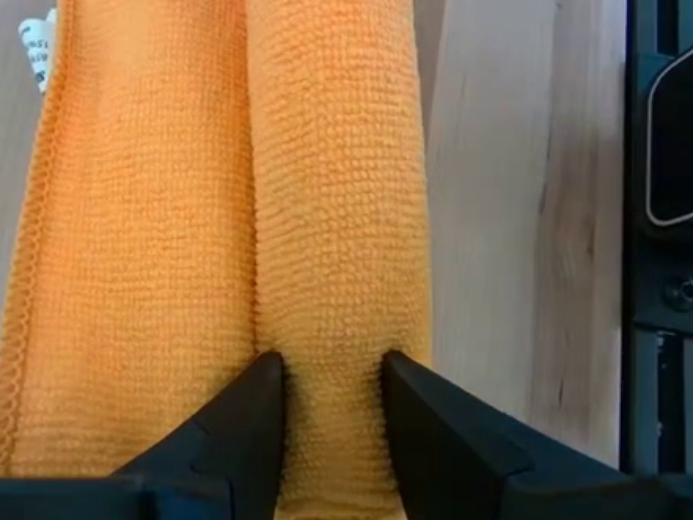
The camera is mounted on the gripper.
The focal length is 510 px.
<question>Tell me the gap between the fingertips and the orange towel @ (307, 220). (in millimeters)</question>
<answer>34mm</answer>
